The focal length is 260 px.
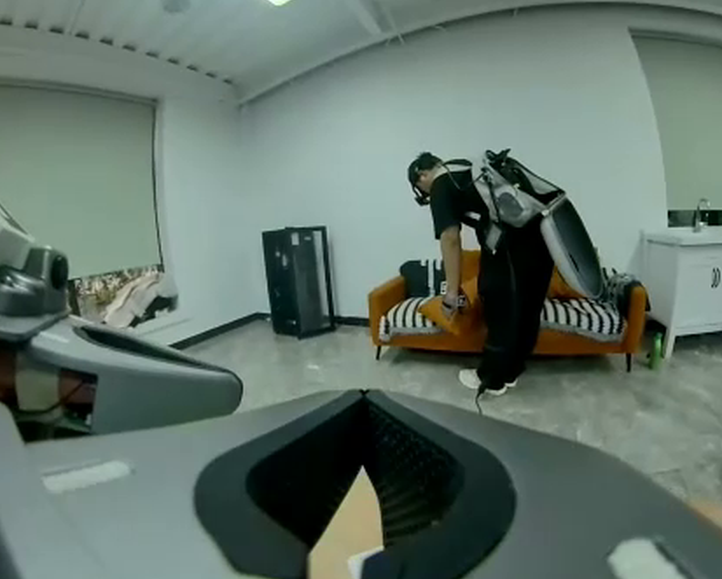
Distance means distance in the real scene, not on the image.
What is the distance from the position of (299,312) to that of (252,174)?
1710 mm

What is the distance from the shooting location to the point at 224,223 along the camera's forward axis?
2667mm

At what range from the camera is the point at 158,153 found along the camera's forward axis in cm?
201.4

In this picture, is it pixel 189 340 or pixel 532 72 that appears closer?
pixel 532 72

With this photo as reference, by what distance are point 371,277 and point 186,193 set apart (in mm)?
2026

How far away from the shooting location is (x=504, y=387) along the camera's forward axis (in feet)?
4.29

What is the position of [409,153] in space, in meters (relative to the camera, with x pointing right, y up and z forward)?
(0.406, 1.127, 1.996)

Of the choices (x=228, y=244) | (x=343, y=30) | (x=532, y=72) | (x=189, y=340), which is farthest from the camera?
(x=228, y=244)

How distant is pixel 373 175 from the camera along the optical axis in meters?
2.18

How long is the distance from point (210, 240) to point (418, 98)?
244.0 centimetres

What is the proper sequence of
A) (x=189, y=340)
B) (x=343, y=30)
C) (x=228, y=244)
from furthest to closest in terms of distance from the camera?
(x=228, y=244)
(x=189, y=340)
(x=343, y=30)

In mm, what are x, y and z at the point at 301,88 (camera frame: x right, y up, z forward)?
(-629, 2058, 2248)

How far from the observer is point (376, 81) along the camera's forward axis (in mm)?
1932

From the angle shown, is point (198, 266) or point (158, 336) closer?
point (158, 336)

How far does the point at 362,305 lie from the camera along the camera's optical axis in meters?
2.55

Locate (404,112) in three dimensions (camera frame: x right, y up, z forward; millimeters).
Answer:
(366, 1478, 1919)

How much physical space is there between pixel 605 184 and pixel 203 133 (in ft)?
12.11

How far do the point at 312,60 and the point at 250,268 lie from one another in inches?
94.14

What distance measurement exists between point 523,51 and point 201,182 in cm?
318.3

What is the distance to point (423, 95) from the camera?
5.936ft

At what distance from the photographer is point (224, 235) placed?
2.69 metres

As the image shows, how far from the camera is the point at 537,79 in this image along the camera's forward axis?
139.7 centimetres
